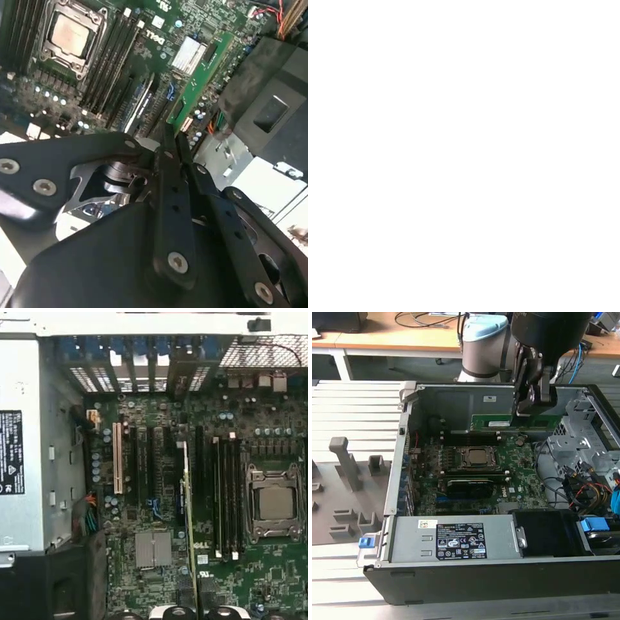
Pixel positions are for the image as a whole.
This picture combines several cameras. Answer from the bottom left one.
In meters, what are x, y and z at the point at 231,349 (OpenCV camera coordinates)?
(0.078, -0.116, 0.302)

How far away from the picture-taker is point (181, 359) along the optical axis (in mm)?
280

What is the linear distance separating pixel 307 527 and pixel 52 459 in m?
0.319

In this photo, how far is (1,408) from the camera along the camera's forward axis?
240 millimetres

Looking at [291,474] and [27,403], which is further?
[291,474]

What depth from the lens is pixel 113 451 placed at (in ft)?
1.215

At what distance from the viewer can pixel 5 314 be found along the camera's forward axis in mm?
242

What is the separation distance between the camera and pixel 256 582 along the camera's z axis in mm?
379

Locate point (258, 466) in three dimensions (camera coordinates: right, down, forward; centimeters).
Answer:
(13.5, 0.0, 38.5)

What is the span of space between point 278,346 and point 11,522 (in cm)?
28.4

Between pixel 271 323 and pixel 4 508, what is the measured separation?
0.253 metres

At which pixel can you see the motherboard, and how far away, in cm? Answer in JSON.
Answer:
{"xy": [276, 578], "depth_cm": 37.9}

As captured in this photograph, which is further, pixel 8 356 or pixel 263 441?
pixel 263 441

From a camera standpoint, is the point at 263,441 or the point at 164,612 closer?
the point at 164,612

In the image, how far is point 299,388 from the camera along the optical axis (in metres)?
0.388

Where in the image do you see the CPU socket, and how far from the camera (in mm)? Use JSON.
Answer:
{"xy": [275, 503], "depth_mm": 376}

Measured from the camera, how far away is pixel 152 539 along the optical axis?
37.3 cm

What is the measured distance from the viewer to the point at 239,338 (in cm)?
25.7

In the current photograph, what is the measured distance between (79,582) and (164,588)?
0.152 meters
